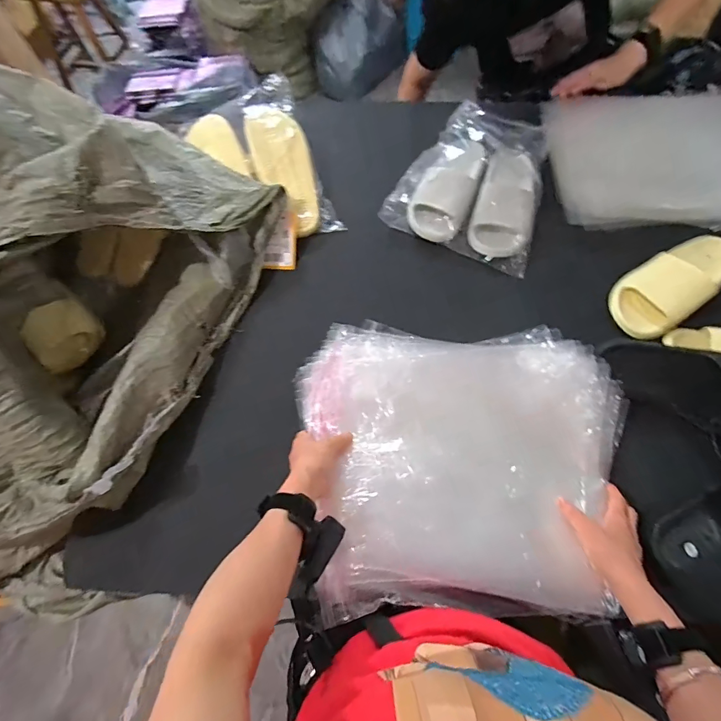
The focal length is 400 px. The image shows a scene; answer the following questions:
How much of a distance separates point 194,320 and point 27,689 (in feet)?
4.129

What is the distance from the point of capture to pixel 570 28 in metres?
0.942

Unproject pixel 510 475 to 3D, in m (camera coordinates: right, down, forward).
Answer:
(0.204, 0.156, 0.545)

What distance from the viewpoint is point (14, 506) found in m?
0.503

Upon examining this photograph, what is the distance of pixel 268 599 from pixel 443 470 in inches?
11.22

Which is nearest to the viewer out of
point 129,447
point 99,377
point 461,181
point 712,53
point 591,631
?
point 591,631

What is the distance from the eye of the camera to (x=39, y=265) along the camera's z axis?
767mm

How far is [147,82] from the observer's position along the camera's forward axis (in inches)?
74.30

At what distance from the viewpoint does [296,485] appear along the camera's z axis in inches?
17.40

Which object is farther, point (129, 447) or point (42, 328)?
point (42, 328)

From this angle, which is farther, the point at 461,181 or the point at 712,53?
the point at 712,53

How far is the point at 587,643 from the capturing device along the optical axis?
0.440 meters

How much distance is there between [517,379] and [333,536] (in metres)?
0.326

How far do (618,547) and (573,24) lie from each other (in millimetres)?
1128

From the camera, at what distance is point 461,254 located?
73.9cm

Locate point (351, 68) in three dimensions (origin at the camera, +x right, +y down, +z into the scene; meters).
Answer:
(-0.045, -1.517, 2.082)

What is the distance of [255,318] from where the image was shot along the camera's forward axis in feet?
2.288

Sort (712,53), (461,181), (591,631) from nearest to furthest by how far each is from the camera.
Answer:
(591,631) → (461,181) → (712,53)

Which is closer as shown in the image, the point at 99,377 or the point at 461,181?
the point at 99,377

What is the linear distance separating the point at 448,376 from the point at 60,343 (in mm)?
637

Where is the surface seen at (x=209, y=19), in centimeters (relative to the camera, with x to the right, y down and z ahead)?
(-74.4, -167.7, 196.8)

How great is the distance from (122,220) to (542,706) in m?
0.672

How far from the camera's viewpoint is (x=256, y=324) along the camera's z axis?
695 millimetres
